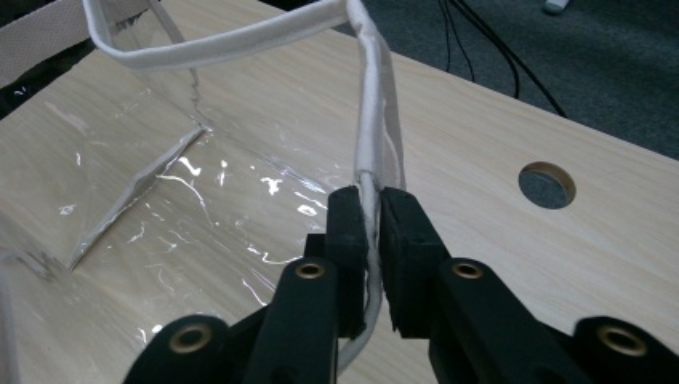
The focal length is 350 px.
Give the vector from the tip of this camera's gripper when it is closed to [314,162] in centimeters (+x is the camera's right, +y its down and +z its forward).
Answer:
(-3.3, -3.6, 23.6)

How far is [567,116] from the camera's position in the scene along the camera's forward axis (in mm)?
1146

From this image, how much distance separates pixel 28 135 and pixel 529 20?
160.0cm

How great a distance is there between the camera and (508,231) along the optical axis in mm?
302

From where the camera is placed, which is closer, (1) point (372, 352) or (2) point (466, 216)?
(1) point (372, 352)

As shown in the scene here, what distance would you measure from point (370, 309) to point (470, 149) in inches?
11.64

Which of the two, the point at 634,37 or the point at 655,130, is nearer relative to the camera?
the point at 655,130

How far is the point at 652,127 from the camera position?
1.11 meters

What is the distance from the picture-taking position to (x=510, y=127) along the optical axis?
354 mm

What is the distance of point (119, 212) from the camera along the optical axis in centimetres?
33.6

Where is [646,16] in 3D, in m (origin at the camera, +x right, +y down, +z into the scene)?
(1.182, -0.674, 1.334)

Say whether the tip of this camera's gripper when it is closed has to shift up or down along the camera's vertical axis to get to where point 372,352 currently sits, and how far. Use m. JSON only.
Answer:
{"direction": "down", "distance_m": 0.116}

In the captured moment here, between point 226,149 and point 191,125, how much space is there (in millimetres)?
57

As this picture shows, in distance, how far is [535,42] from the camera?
1309 mm

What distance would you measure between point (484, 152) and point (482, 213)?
0.219 ft

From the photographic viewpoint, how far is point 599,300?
271 mm

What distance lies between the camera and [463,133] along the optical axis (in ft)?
1.16

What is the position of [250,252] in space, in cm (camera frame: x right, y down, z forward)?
(-7.8, 5.4, 30.8)

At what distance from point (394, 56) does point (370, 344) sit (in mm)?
316

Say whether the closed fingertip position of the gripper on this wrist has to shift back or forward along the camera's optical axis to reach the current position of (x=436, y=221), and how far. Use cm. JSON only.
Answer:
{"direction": "forward", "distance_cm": 19.8}

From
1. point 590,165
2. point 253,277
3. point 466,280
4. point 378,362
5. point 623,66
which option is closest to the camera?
point 466,280

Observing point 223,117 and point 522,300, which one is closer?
point 522,300

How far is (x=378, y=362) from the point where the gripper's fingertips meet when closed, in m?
0.19

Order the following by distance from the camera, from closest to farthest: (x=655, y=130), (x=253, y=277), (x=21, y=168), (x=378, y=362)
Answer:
(x=378, y=362), (x=253, y=277), (x=21, y=168), (x=655, y=130)

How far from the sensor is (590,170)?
0.33 meters

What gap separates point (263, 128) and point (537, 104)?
1.12 meters

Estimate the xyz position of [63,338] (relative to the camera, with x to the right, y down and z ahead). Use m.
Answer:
(-0.227, 0.121, 0.285)
